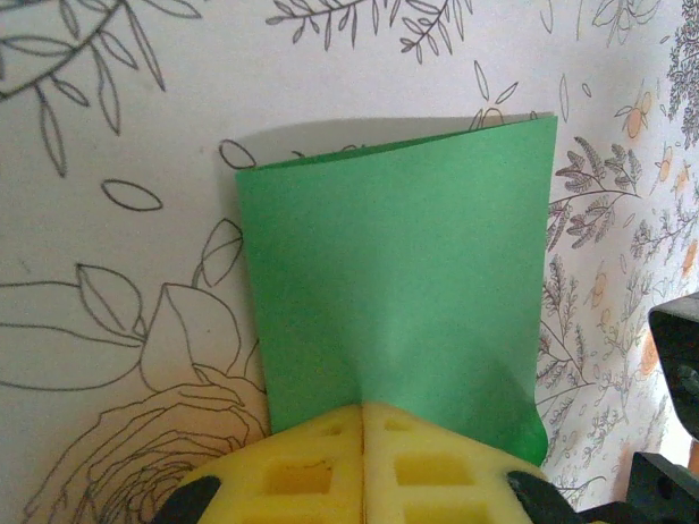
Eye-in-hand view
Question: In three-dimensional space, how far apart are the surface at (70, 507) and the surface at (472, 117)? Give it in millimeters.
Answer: About 100 mm.

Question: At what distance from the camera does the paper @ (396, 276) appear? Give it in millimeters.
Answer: About 90 mm.

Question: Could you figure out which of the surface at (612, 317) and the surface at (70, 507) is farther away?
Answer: The surface at (612, 317).

